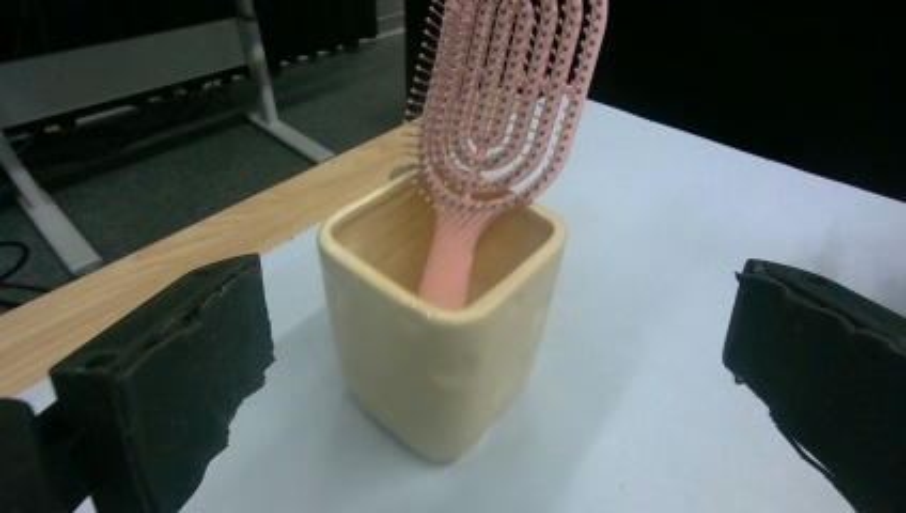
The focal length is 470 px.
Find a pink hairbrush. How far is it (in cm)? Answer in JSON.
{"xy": [503, 118], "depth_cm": 19.3}
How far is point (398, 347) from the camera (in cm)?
17.7
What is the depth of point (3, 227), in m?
1.300
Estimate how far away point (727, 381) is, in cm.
27.3
